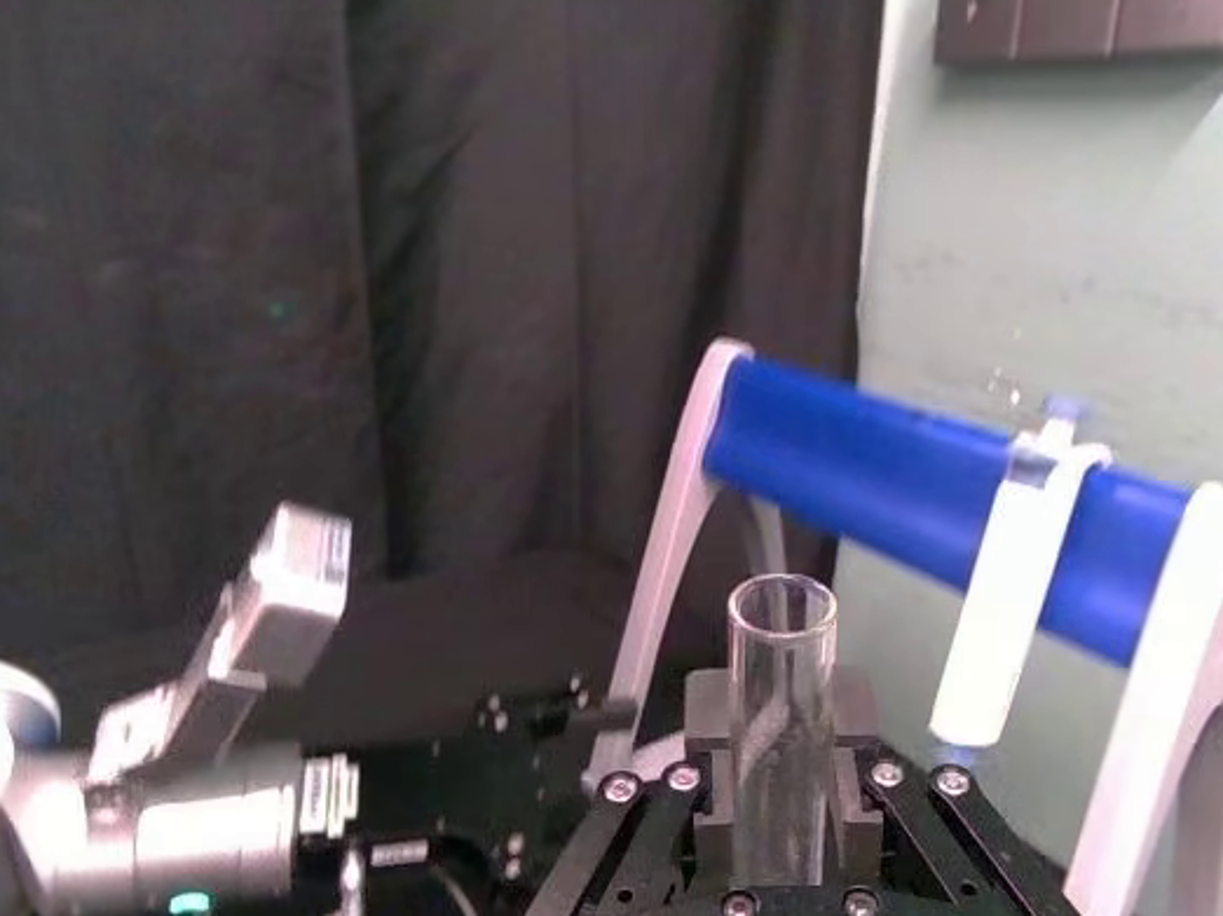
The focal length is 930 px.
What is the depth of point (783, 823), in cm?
13.7
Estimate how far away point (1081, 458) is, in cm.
35.3
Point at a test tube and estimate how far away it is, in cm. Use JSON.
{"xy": [783, 614], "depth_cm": 14.3}
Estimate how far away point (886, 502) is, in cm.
43.6
